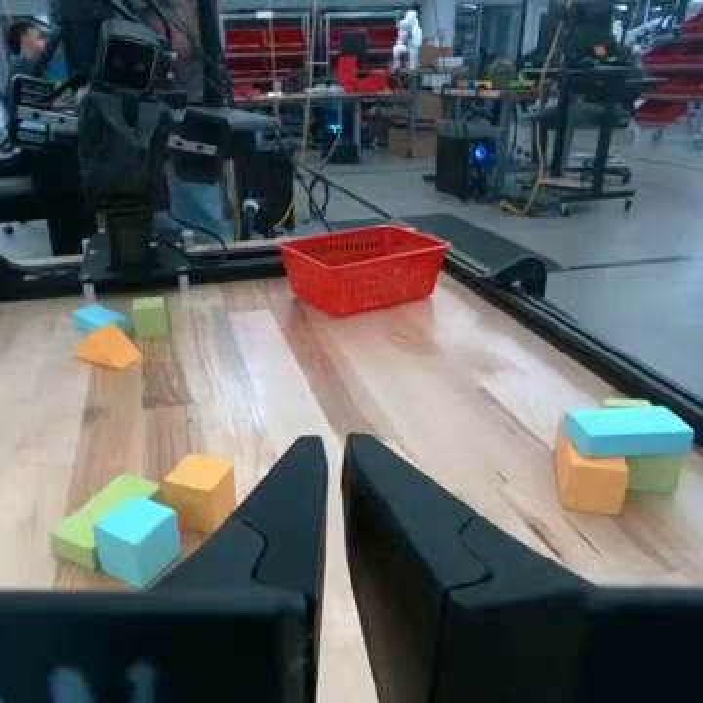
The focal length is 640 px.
Question: Looking at the picture, is the cyan cube at pixel 137,530 to the right or to the left of the fingertips?
Answer: Left

Question: Which sideways move, left or right, gets the gripper away from the orange block at pixel 198,489?
Answer: Right

Question: Is the orange block at pixel 198,489 to the left or right of the light green block at pixel 73,543 in the image?
Answer: Right

